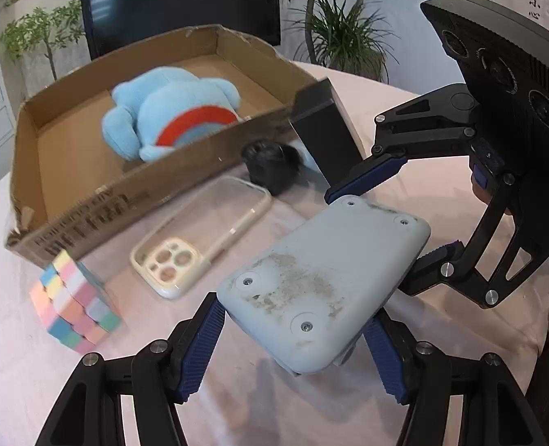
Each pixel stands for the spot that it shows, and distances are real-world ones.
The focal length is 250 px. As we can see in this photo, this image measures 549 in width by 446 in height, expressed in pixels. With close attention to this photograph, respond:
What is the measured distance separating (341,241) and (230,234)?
136mm

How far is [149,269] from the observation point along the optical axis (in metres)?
0.199

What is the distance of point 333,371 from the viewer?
146 millimetres

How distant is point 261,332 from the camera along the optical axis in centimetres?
8.8

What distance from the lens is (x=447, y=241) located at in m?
0.215

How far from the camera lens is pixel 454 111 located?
4.47 inches

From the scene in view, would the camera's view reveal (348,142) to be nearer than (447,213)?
Yes

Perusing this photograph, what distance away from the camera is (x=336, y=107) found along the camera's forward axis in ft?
0.625

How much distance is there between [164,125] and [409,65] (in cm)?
190.8

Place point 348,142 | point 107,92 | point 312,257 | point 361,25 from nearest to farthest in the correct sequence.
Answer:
point 312,257 < point 348,142 < point 107,92 < point 361,25

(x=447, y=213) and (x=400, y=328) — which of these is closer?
(x=400, y=328)

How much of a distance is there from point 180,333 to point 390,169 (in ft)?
0.479

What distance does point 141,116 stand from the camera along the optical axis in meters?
0.239

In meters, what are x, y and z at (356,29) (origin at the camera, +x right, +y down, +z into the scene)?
(0.465, -1.152, 1.109)

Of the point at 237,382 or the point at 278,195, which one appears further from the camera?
the point at 278,195

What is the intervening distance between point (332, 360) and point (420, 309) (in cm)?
13.3

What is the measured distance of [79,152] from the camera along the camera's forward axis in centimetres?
29.0

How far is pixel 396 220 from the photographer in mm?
117

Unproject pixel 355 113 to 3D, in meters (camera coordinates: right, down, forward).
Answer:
(0.156, -0.215, 0.441)

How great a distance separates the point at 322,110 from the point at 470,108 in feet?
0.394

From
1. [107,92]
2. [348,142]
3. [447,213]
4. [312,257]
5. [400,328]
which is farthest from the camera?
[107,92]

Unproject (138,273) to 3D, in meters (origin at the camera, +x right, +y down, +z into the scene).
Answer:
(-0.129, 0.047, 0.210)

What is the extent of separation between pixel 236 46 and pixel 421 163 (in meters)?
0.412
